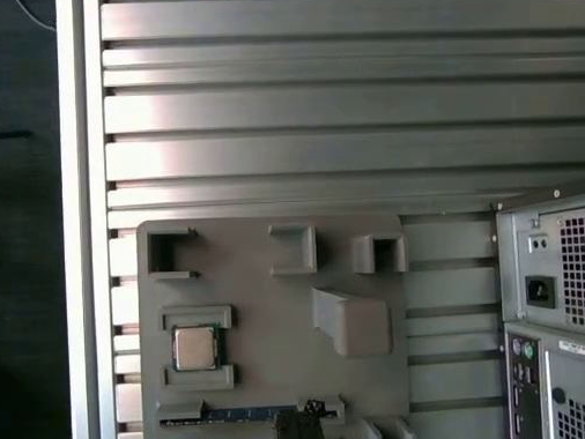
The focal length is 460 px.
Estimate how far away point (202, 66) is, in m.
0.388
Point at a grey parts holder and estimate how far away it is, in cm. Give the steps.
Position in the image: (261, 266)
Endpoints: (141, 351), (404, 343)
Size in the image = √((404 − 141)² + (351 − 343)²) = 263 px
True size ≈ 21.7 cm
Distance from the camera = focal length × true size / size in the image = 460 × 21.7 / 263 = 38.0 cm
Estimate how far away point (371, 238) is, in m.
0.342
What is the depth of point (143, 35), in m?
0.386
